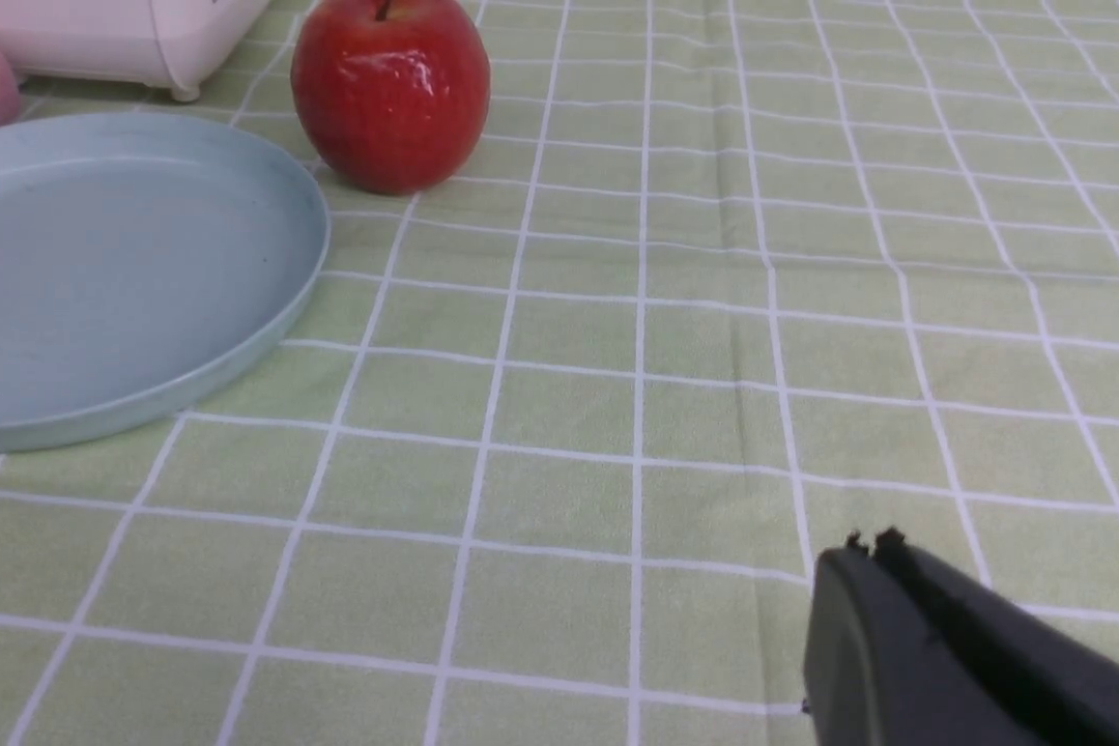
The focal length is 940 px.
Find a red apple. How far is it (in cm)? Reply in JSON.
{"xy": [389, 68], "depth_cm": 34.7}
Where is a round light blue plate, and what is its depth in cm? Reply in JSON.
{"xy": [72, 262], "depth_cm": 35.3}
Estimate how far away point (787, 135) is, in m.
0.439
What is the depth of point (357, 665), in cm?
23.5
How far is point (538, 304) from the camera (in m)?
0.343
